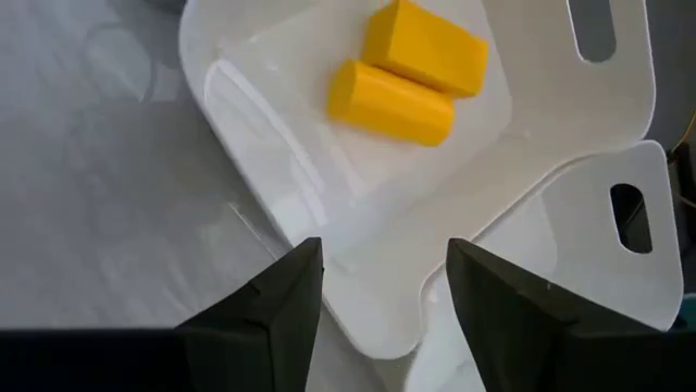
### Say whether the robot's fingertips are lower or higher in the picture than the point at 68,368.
Higher

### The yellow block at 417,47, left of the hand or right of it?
Right

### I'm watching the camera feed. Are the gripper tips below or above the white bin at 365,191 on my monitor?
Below

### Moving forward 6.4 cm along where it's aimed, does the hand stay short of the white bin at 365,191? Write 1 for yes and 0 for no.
1

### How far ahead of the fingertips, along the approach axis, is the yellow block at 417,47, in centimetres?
Approximately 9.7 cm

